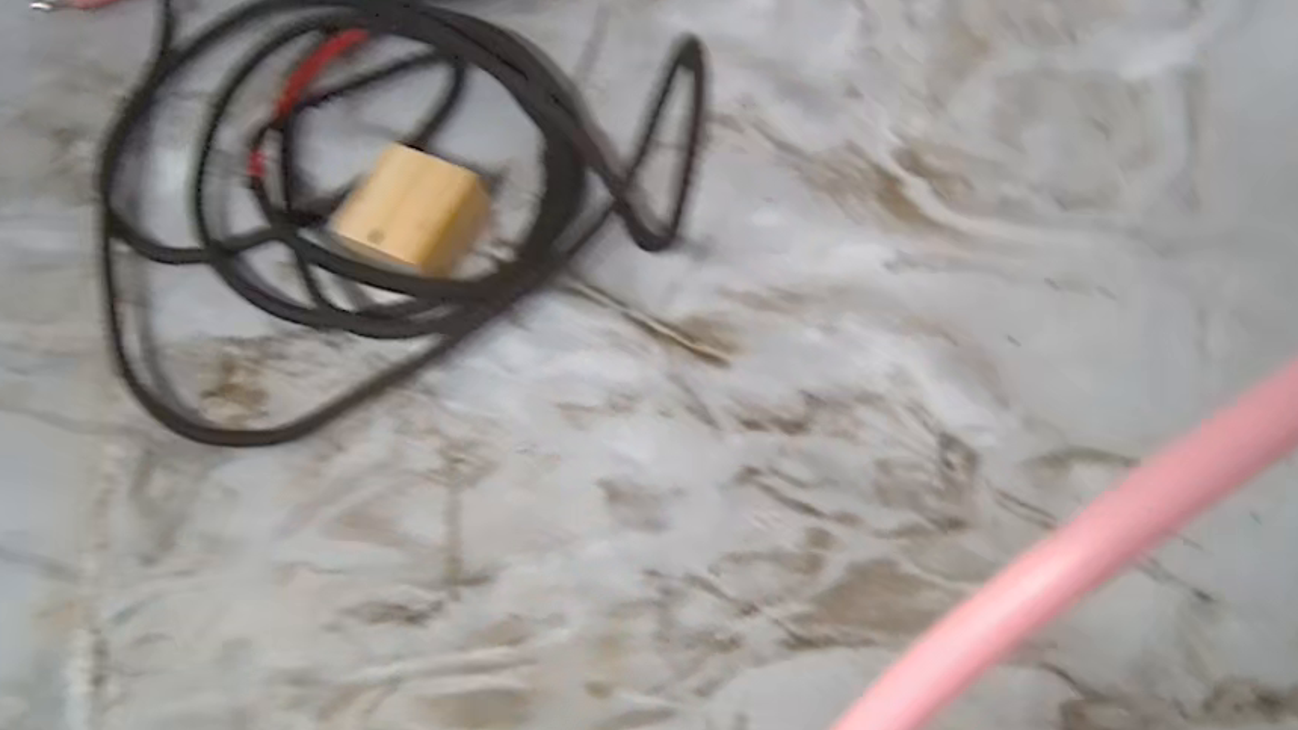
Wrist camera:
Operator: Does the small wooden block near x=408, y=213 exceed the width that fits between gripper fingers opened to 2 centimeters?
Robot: Yep
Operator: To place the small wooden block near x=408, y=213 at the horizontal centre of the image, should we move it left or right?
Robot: Right
